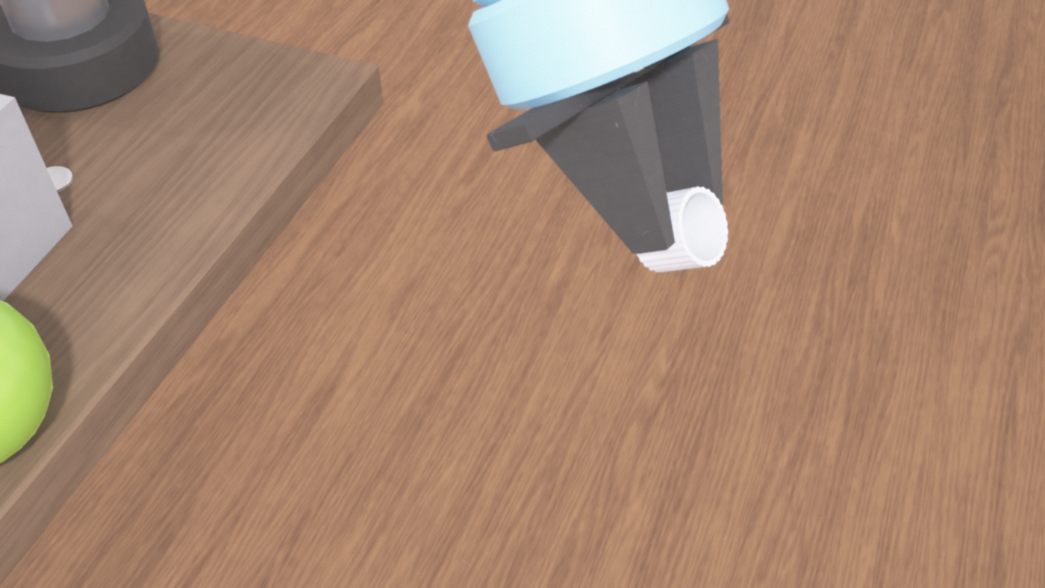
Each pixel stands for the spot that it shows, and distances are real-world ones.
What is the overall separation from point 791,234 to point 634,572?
0.653 metres

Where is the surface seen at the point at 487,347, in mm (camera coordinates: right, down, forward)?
(-51, 77, 1499)

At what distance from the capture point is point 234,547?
1284mm

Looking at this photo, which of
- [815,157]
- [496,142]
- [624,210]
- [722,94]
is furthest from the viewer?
[722,94]

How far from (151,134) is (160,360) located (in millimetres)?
143

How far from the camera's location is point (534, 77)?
31.9 cm

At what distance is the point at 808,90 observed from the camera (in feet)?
6.261

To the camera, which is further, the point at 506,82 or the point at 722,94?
the point at 722,94

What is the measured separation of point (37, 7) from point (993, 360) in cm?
133.5

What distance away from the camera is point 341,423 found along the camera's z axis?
1410 millimetres

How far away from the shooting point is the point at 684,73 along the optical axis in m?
0.350

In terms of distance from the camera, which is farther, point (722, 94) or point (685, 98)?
point (722, 94)

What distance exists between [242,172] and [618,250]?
1.146 m

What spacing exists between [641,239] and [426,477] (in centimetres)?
104.3

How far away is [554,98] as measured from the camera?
0.322 meters

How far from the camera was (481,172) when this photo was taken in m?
1.761

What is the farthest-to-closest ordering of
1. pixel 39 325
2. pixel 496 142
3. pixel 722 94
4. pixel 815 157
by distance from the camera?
pixel 722 94 → pixel 815 157 → pixel 39 325 → pixel 496 142

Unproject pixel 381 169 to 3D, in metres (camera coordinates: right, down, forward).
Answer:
(-0.239, -0.211, 1.769)

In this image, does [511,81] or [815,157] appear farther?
[815,157]

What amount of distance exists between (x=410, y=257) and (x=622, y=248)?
0.331 metres

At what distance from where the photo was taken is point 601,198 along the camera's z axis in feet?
1.145

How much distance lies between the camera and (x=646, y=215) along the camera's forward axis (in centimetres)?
34.3

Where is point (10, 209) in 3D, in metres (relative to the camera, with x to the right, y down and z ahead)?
(-0.224, -0.037, 0.455)
